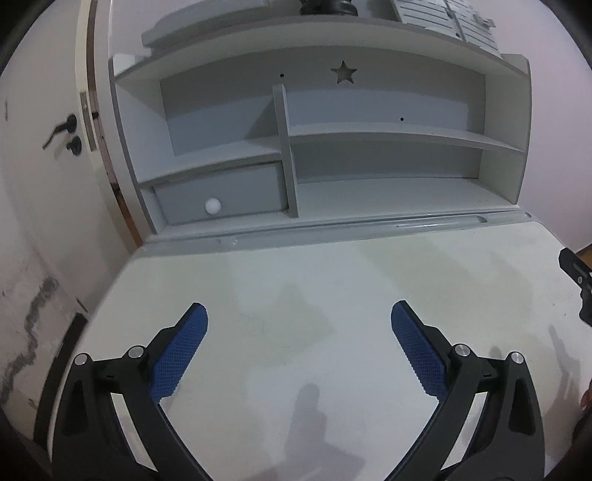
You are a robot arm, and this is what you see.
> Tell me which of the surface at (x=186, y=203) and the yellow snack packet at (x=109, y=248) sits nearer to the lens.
I can't tell, because I don't see any yellow snack packet.
> Locate the white desk with one point.
(x=333, y=281)
> Please tell me the depth of the surface at (x=478, y=291) as seen from the camera. Round it.
The surface at (x=478, y=291) is at a depth of 19 cm.
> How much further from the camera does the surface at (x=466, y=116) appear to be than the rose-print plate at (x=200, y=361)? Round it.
This photo doesn't show any rose-print plate.
